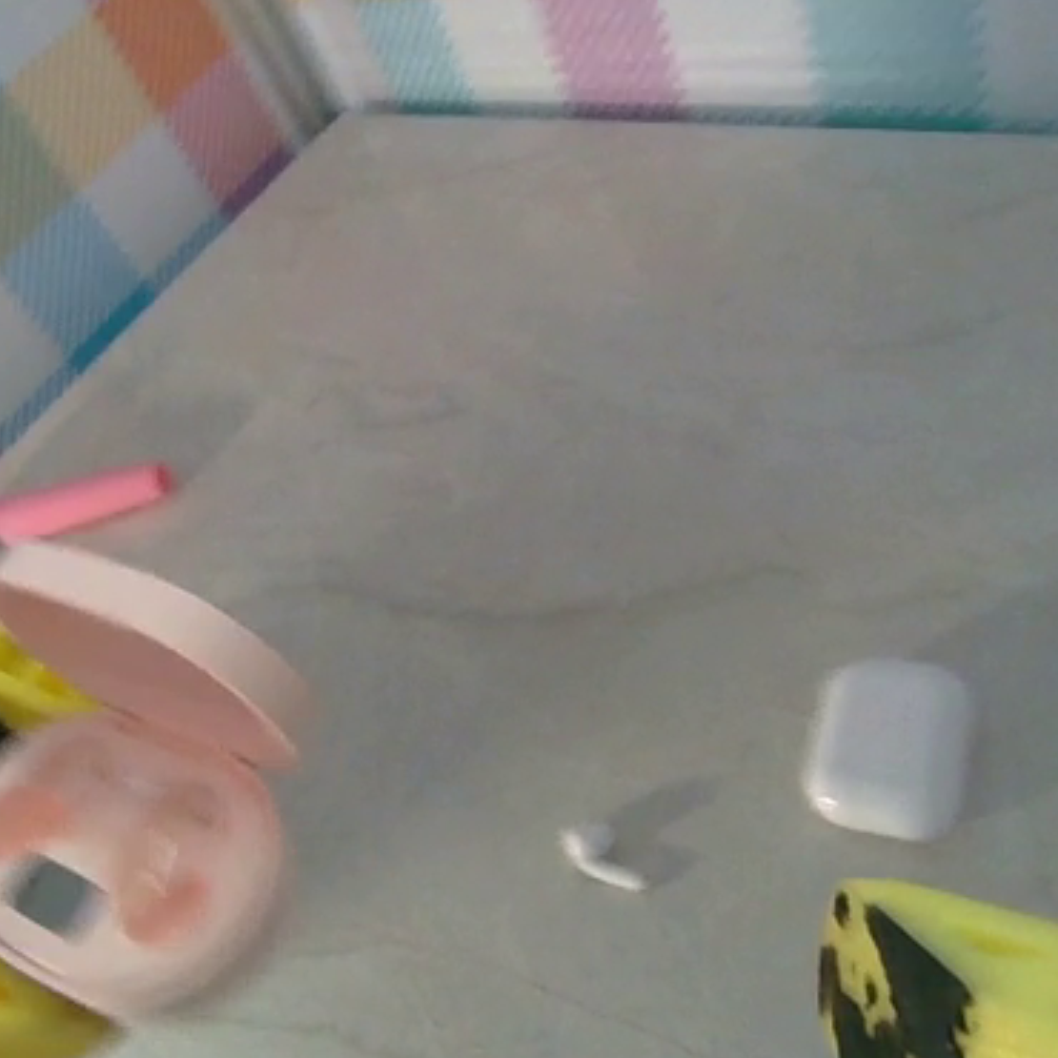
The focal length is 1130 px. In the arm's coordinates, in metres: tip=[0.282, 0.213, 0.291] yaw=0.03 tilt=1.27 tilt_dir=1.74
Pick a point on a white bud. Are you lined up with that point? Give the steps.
White bud: at (596, 853)
Spot straight below the gripper: below the picture
Error right in the picture ≈ -0.039 m
Error up in the picture ≈ 0.151 m
Picture right, in the arm's axes = (cos(yaw), sin(yaw)) = (cos(0.03), sin(0.03)) = (1.000, 0.030)
Picture up, in the arm's axes = (-sin(yaw), cos(yaw)) = (-0.030, 1.000)
Move = error right × picture right + error up × picture up = -0.039 × (1.000, 0.030) + 0.151 × (-0.030, 1.000) = (-0.044, 0.150) m
Goal = tip + move = (0.282, 0.213) + (-0.044, 0.150) = (0.238, 0.363) m
Distance to move = √((-0.044)² + 0.150²) = 0.156 m
Lined up (within 0.02 m)? 0.156 ≥ 0.02, so no
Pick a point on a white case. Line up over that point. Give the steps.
White case: at (890, 750)
Spot straight below the gripper: below the picture
Error right in the picture ≈ 0.061 m
Error up in the picture ≈ 0.155 m
Picture right, in the arm's axes = (cos(yaw), sin(yaw)) = (cos(0.03), sin(0.03)) = (1.000, 0.030)
Picture up, in the arm's axes = (-sin(yaw), cos(yaw)) = (-0.030, 1.000)
Move = error right × picture right + error up × picture up = 0.061 × (1.000, 0.030) + 0.155 × (-0.030, 1.000) = (0.056, 0.157) m
Goal = tip + move = (0.282, 0.213) + (0.056, 0.157) = (0.338, 0.370) m
Distance to move = √(0.056² + 0.157²) = 0.167 m
Lined up already (within 0.02 m)? 0.167 ≥ 0.02, so no
